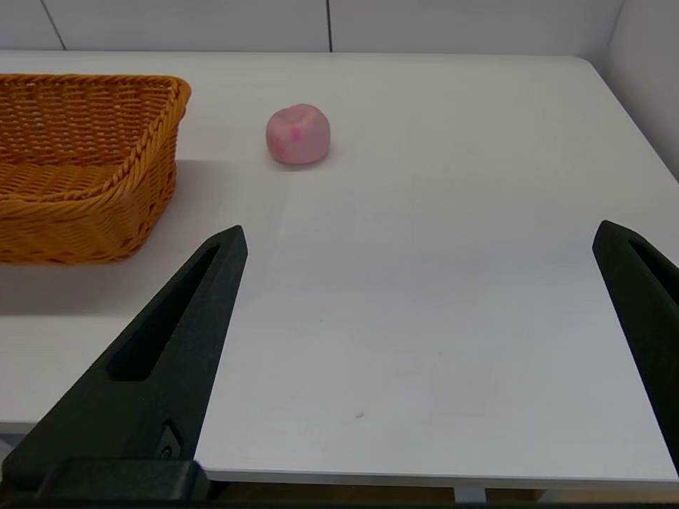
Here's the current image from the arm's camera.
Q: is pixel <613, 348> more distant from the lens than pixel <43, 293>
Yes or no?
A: No
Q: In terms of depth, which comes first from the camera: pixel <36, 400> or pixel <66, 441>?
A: Pixel <66, 441>
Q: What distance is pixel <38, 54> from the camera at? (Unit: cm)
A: 71.7 cm
